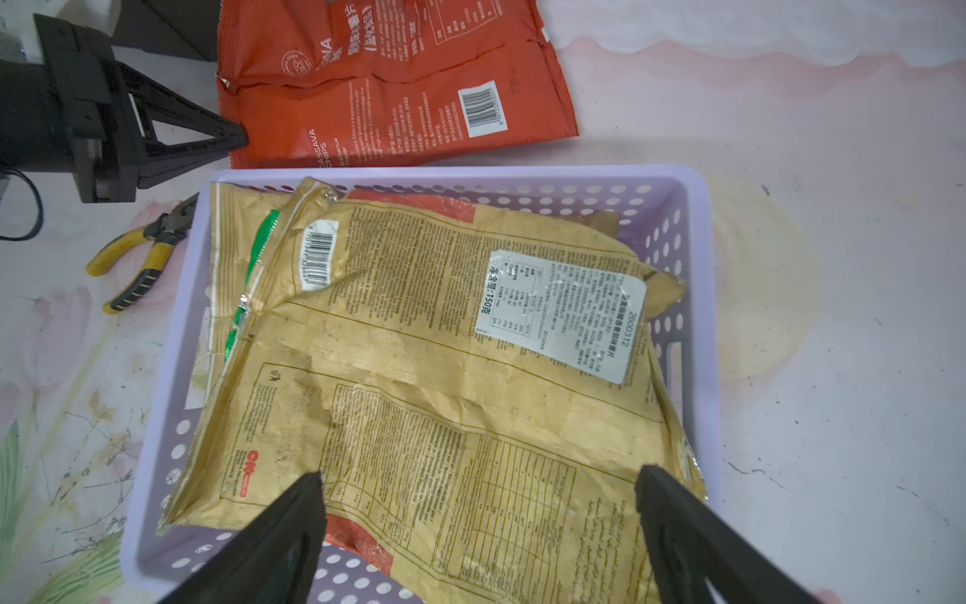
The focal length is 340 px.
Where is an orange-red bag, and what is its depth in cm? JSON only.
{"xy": [357, 82], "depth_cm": 31.2}
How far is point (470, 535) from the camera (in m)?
0.182
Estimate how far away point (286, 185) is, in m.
0.248
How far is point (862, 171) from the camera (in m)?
0.253
